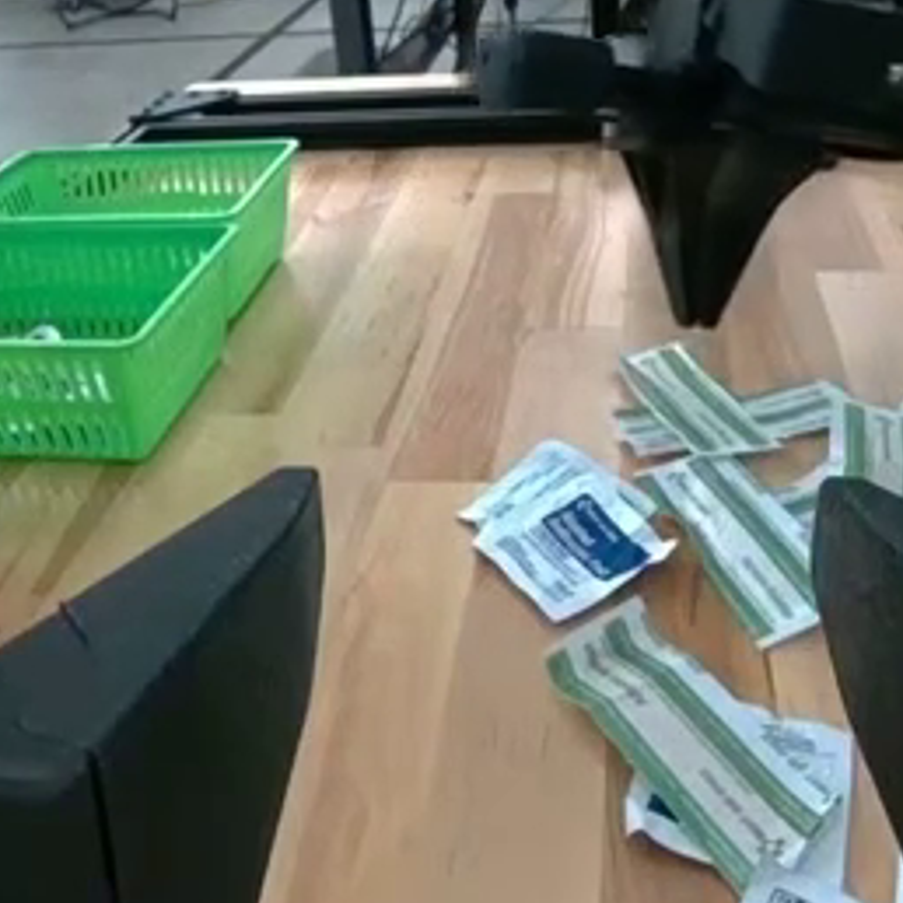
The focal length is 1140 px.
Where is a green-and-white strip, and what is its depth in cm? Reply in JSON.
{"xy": [663, 705], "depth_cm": 30.3}
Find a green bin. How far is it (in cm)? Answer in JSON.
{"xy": [110, 285], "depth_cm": 52.1}
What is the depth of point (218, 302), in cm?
49.5
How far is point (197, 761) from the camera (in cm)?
7.0
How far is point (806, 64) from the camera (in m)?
0.375
